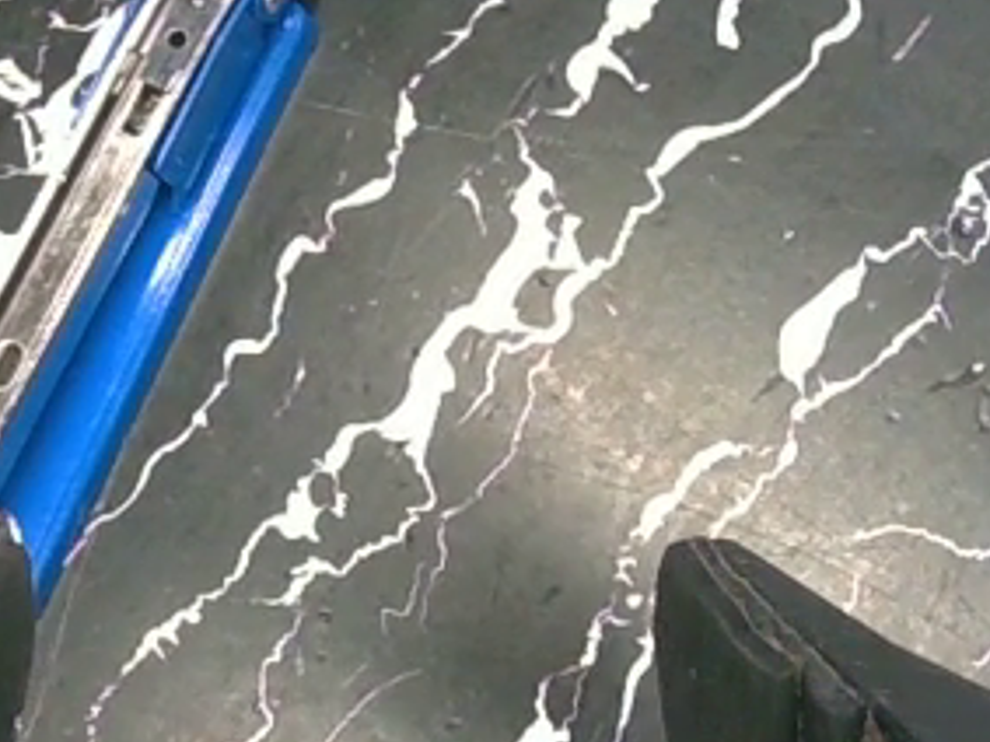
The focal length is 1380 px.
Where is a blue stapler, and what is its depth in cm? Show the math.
Pixel: (33, 411)
Edges: (121, 29), (282, 107)
Apparent span = √((282 − 121)² + (107 − 29)²) = 179 px
Physical span ≈ 3.6 cm
Depth = focal length × physical span / apparent span = 1380 × 3.6 / 179 = 27.8 cm
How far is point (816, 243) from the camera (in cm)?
27.2
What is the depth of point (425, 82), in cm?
28.6
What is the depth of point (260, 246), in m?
0.286
